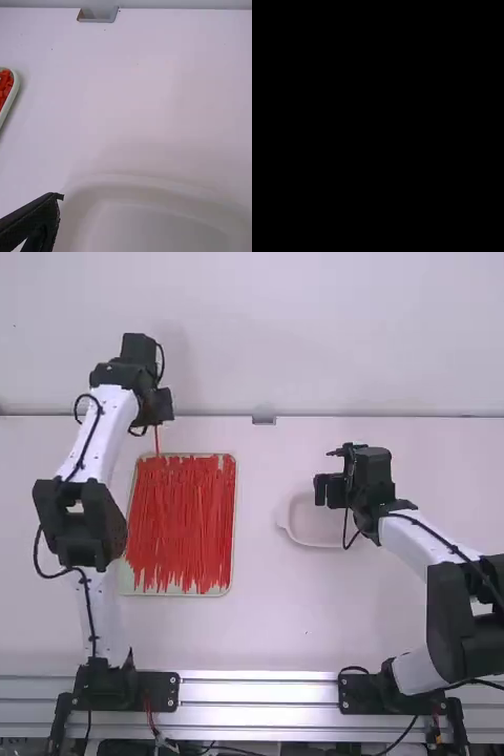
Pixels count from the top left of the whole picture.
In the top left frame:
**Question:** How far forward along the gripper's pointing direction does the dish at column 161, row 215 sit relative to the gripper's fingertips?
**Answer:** about 73 mm

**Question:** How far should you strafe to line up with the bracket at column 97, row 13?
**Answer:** left by 101 mm

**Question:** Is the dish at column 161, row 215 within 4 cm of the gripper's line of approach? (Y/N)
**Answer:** N

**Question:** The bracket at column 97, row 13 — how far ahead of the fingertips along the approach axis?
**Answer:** about 319 mm

